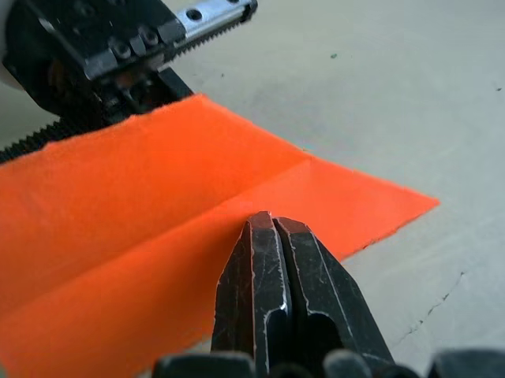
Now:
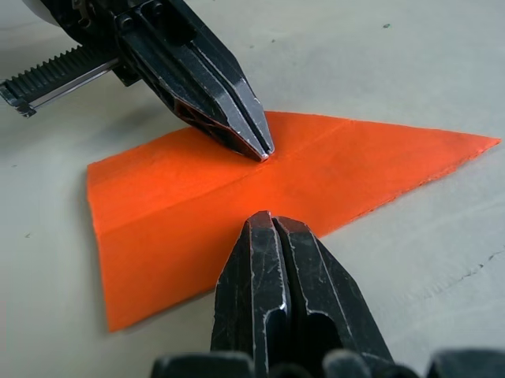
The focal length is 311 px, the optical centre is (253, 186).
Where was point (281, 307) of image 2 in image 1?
on the gripper
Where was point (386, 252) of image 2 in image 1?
hidden
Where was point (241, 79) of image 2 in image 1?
moved
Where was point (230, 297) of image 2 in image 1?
on the gripper
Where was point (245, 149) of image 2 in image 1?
moved
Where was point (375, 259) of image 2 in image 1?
hidden
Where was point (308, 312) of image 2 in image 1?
on the gripper
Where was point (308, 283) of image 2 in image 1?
on the gripper
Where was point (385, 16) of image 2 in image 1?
[358, 56]
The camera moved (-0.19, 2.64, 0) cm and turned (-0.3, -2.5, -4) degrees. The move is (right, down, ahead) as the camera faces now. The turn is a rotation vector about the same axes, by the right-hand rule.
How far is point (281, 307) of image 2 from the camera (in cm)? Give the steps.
Match in image 1: it moves with the camera, so can't triangulate
Depth ≈ 5.9 cm
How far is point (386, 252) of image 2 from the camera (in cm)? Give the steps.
Match in image 1: hidden, so can't triangulate
Depth ≈ 10.1 cm
